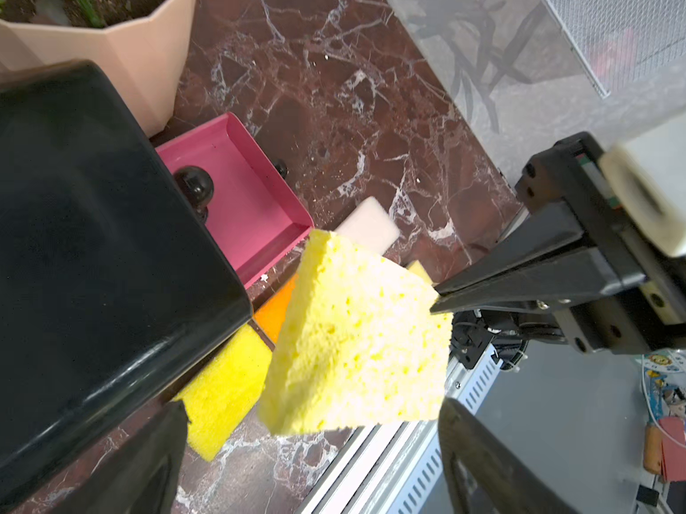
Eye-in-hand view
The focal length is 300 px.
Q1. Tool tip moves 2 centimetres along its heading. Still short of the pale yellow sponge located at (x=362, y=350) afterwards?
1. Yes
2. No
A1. 1.

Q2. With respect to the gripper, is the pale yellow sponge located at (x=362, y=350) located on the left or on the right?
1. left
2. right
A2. 2.

